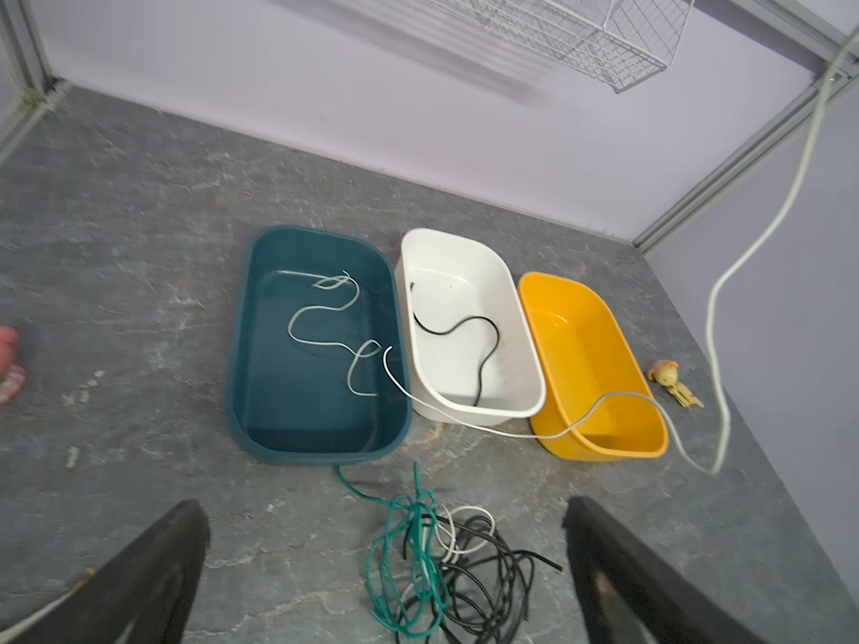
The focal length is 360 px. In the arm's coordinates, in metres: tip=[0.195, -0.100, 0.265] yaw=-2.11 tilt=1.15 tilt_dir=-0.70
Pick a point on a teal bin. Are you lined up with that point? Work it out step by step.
Teal bin: at (301, 421)
Where the gripper would land if lowered vertically: (263, 586)
Gap right in the image ~ 0.014 m
Gap up in the image ~ 0.127 m
Image right, in the arm's axes = (cos(yaw), sin(yaw)) = (cos(-2.11), sin(-2.11)) = (-0.513, -0.858)
Image up, in the arm's axes = (-sin(yaw), cos(yaw)) = (0.858, -0.513)
Move = gap right * image right + gap up * image up = 0.014 * (-0.513, -0.858) + 0.127 * (0.858, -0.513) = (0.102, -0.077) m
New position = tip + move = (0.195, -0.100) + (0.102, -0.077) = (0.297, -0.177) m
Distance to move = sqrt(0.102**2 + (-0.077)**2) = 0.128 m
Lined up (within 0.02 m)? 0.128 >= 0.02, so no
